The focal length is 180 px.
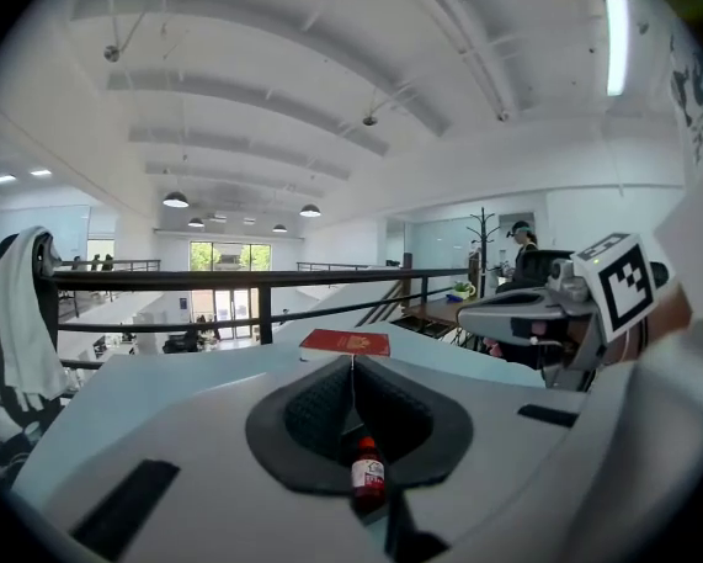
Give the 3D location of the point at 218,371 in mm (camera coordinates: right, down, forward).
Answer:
(-430, 298, 503)

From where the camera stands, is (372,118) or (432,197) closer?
(372,118)

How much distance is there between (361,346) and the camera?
579 millimetres

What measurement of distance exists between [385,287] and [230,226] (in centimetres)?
553.0

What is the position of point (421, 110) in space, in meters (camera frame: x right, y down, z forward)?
(1.189, -2.882, 2.292)

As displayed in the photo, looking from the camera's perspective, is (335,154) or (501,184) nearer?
(501,184)

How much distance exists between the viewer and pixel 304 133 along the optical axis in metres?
3.209

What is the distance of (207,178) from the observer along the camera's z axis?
12.337 feet

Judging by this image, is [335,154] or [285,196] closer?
[335,154]

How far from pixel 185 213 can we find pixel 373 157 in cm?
615.3

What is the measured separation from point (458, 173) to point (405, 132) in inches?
55.05

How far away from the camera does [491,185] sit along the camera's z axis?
8.075 feet

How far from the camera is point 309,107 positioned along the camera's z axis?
2.522 metres

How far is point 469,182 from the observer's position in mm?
2757

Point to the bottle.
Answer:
(366,477)

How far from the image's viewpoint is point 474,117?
7.188 feet

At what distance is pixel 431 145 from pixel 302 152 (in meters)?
3.065

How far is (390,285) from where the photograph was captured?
3794mm
